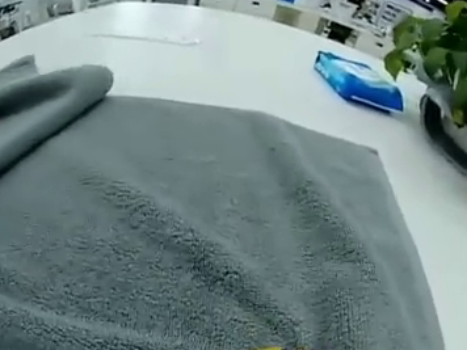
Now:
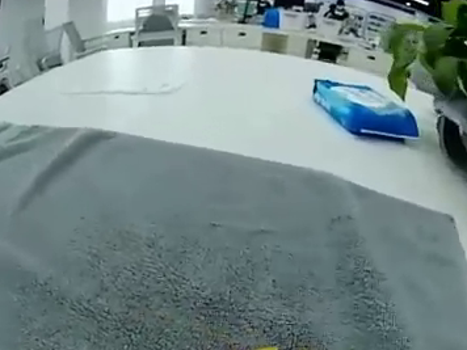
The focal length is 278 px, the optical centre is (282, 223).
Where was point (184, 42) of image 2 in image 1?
[197, 3]
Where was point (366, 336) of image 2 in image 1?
[330, 226]
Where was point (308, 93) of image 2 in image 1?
[311, 63]
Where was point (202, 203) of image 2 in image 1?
[214, 124]
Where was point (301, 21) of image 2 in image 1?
out of view
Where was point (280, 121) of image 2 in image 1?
[282, 80]
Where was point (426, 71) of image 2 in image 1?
[419, 57]
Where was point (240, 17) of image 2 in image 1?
out of view
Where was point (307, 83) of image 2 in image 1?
[311, 53]
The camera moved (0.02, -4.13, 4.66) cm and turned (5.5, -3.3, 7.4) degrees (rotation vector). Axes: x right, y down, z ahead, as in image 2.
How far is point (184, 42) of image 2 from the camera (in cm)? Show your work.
Match in image 1: (197, 3)
Lens distortion: too large to triangulate
Estimated depth ≈ 222.8 cm
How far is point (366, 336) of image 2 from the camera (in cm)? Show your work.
Match in image 1: (330, 226)
Lens distortion: too large to triangulate
Estimated depth ≈ 12.4 cm
